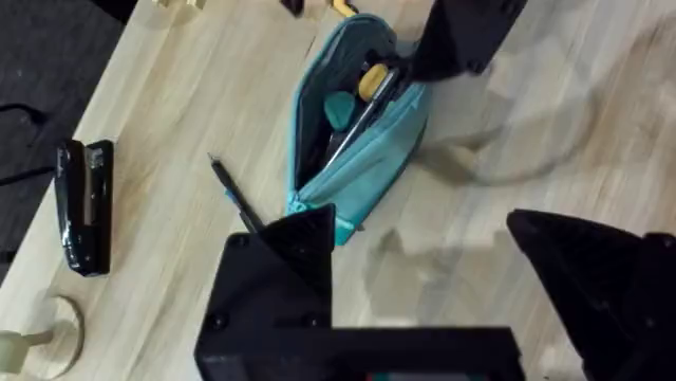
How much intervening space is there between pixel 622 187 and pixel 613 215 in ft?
0.086

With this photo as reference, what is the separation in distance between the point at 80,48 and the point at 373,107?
2.038 m

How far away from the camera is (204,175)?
485mm

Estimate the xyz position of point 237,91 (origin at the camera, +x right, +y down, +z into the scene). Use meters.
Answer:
(-0.126, -0.133, 0.495)

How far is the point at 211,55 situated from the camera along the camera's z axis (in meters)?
0.522

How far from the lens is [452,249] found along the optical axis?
1.225 feet

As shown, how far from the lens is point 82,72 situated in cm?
181.8

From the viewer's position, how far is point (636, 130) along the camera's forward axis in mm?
346

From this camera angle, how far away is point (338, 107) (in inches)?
15.69

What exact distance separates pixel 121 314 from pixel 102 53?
1.754m

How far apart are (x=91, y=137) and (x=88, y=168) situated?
2.93 inches

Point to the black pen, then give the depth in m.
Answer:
(235, 195), 0.455 m

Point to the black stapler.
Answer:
[86,206]

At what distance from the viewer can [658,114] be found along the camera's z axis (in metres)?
0.343

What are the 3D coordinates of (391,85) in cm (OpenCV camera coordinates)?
(5.7, -11.1, 39.0)

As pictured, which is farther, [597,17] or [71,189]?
[71,189]

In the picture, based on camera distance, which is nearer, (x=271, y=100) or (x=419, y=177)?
(x=419, y=177)

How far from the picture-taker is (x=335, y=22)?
46.9 centimetres

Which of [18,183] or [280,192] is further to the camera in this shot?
[18,183]
